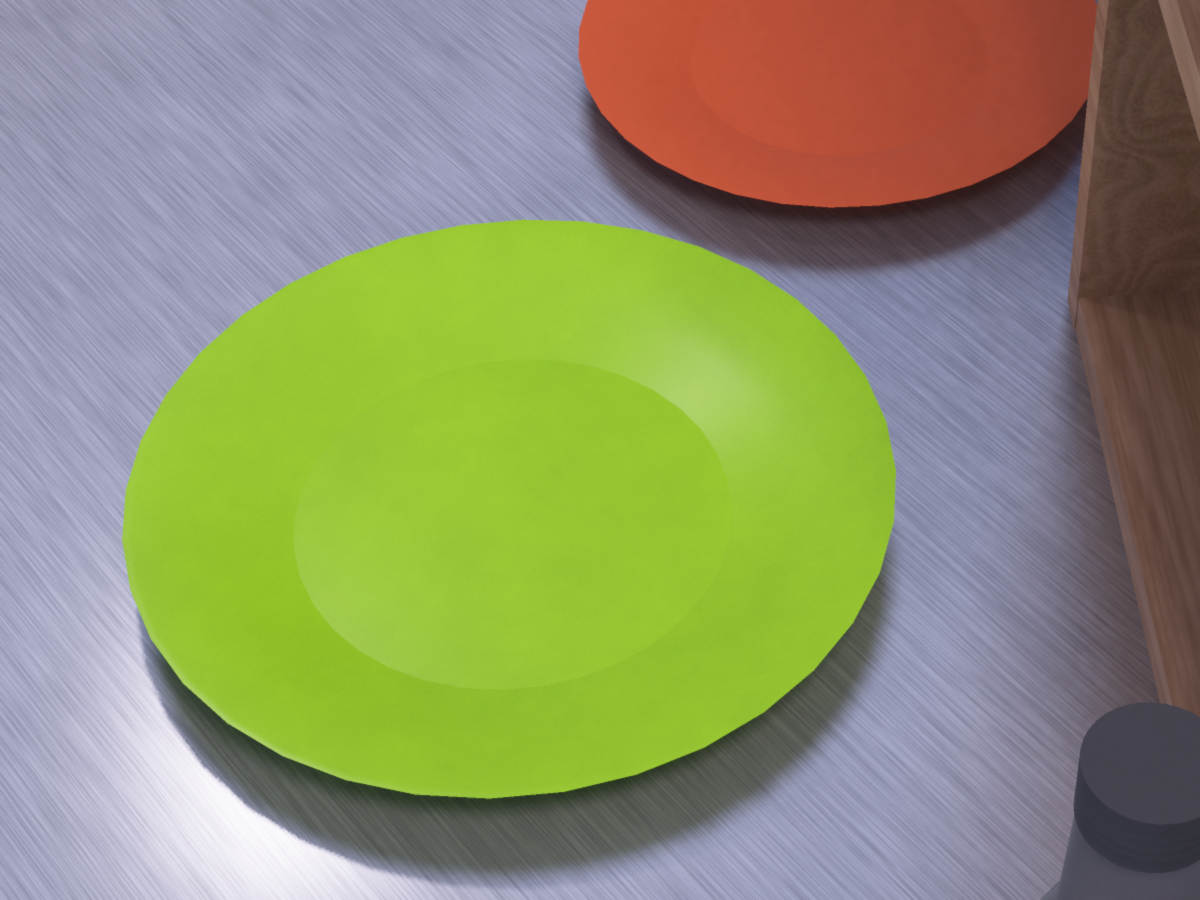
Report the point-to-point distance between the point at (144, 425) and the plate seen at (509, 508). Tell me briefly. Straight line: 14.0 cm.
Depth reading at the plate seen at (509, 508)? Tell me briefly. Roughly 88.4 cm.
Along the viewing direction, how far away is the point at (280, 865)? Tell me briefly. Roughly 79.6 cm from the viewpoint.
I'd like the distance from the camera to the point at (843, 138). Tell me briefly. Roughly 100.4 cm from the viewpoint.
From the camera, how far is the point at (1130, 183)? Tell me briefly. Somewhere near 88.3 cm.
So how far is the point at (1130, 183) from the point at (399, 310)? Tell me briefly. Looks like 26.0 cm.
